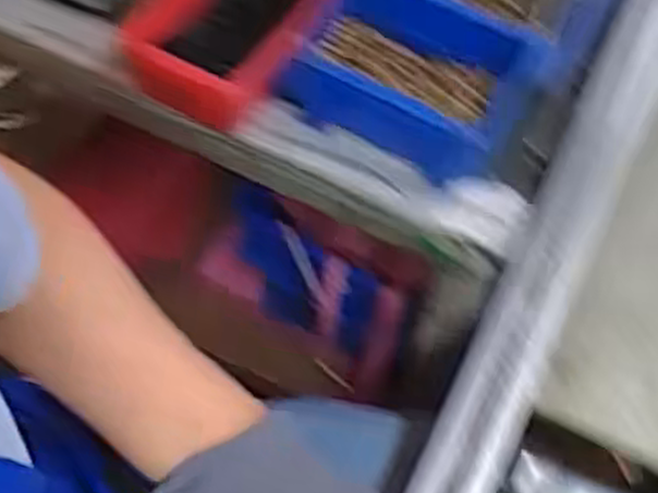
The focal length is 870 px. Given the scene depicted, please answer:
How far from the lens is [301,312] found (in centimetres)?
85.7

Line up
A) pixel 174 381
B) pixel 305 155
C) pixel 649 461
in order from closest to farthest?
pixel 174 381, pixel 649 461, pixel 305 155

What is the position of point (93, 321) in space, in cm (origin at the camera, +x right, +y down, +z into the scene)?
(-11.4, 3.6, 42.0)

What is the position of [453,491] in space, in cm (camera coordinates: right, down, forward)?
(7.3, 14.3, 51.0)

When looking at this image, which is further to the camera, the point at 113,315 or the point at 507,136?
the point at 507,136

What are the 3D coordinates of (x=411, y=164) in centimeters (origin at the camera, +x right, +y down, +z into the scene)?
(5.7, -5.6, 59.6)

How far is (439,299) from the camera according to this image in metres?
0.620

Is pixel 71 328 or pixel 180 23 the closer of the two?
pixel 71 328

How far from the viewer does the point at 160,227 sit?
871 millimetres

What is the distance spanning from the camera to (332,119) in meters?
0.611

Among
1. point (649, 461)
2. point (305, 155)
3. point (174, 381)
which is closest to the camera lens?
point (174, 381)

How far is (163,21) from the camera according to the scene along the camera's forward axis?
2.186 feet

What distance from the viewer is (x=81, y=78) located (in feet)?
2.089

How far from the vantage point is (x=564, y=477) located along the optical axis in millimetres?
531

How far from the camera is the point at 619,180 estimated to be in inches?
25.25

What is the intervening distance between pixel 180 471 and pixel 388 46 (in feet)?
1.141

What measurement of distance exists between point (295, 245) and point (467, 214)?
8.20 inches

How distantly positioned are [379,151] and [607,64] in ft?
0.668

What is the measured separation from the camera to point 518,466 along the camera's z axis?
21.11 inches

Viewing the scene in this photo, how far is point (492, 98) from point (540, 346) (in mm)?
170

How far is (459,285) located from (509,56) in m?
0.159

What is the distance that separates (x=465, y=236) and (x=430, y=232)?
0.023 m
